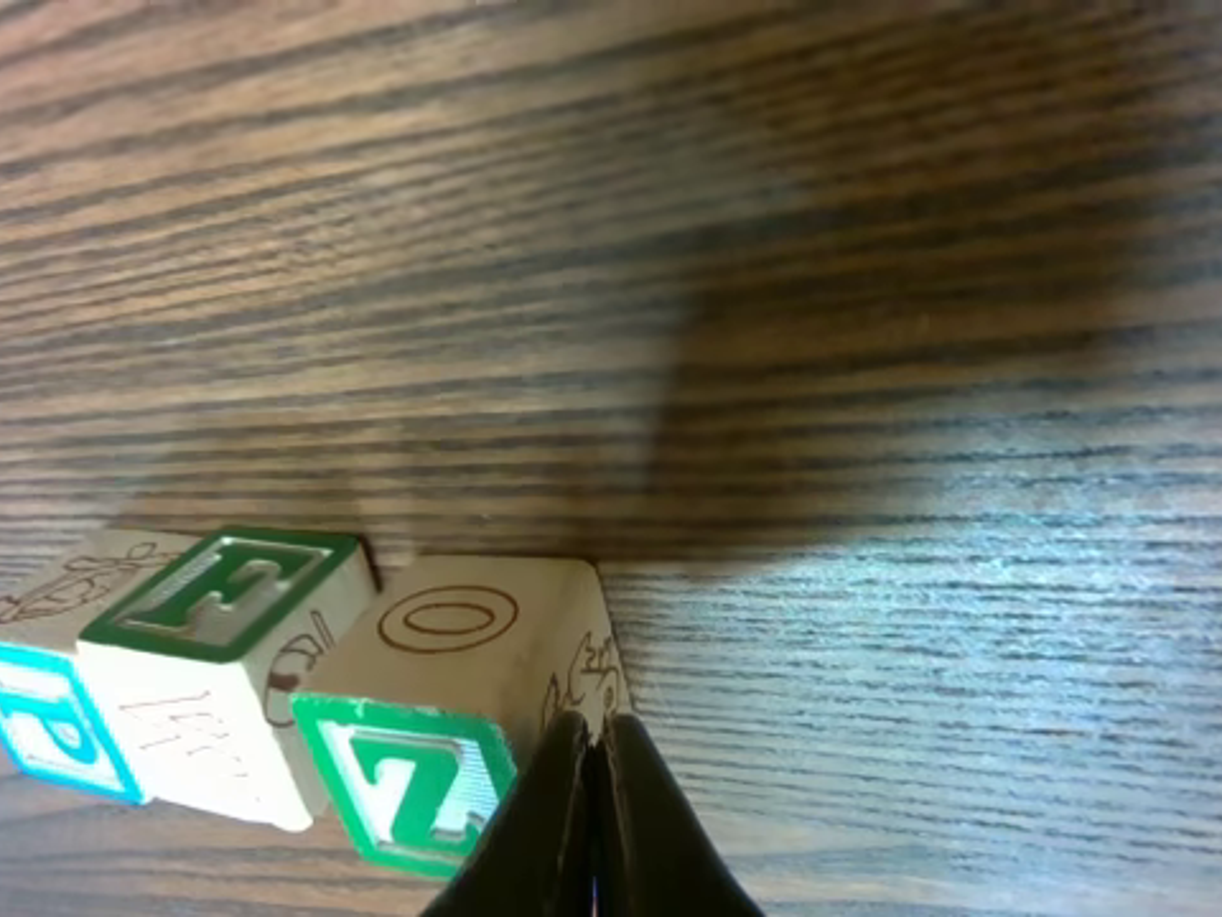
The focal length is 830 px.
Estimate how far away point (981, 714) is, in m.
0.10
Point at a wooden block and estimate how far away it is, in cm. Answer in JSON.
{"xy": [199, 650], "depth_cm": 10.4}
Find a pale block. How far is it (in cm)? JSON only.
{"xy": [14, 640], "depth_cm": 11.6}
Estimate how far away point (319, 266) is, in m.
0.10
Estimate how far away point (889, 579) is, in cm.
9.8
